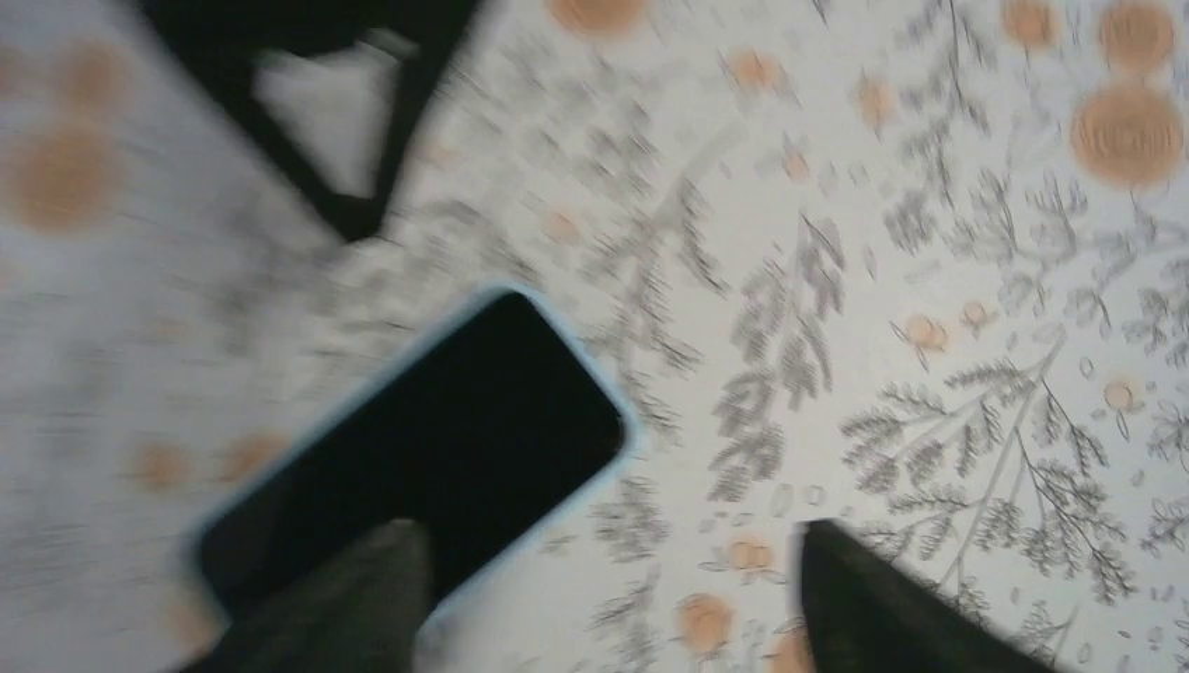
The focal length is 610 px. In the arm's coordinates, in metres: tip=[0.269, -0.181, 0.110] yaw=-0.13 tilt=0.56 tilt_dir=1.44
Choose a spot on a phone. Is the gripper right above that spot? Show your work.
Phone: at (488, 424)
Going straight down, the gripper lands at: (610, 477)
Offset right in the image: about -0.040 m
Offset up in the image: about 0.018 m
Image right, in the arm's axes = (cos(yaw), sin(yaw)) = (cos(-0.13), sin(-0.13)) = (0.992, -0.130)
Image up, in the arm's axes = (-sin(yaw), cos(yaw)) = (0.130, 0.992)
Move = offset right * image right + offset up * image up = -0.040 * (0.992, -0.130) + 0.018 * (0.130, 0.992) = (-0.037, 0.023) m
New position = tip + move = (0.269, -0.181) + (-0.037, 0.023) = (0.232, -0.158) m
Length of the move = sqrt((-0.037)^2 + 0.023^2) = 0.044 m
Lined up (within 0.02 m)? 0.044 >= 0.02, so no
